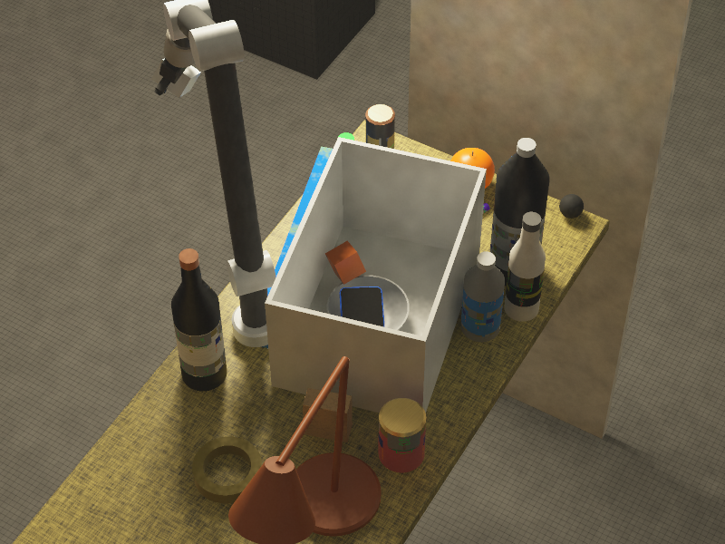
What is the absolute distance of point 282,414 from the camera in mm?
2606

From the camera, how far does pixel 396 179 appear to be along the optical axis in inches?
107.51

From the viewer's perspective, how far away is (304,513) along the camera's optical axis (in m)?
2.133

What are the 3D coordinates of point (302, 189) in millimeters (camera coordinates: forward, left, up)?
(4222, 160, 218)

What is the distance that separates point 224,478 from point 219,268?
1.563 m

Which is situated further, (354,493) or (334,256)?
(334,256)

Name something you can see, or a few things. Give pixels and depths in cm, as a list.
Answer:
- can (401, 435): 244.9 cm
- block (345, 262): 270.9 cm

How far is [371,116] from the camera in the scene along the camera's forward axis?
2860 mm

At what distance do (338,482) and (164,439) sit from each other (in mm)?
305

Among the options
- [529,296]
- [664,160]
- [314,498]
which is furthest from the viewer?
[664,160]

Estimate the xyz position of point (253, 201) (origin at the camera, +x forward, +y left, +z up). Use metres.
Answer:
(2.503, 0.172, 0.111)

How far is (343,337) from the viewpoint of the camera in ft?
8.132

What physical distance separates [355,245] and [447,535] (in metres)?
0.972

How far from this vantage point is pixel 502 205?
8.654 ft

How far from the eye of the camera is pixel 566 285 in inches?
109.52

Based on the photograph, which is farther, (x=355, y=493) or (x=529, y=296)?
(x=529, y=296)

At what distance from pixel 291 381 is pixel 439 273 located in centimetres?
35.8

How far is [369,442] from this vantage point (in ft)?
8.430
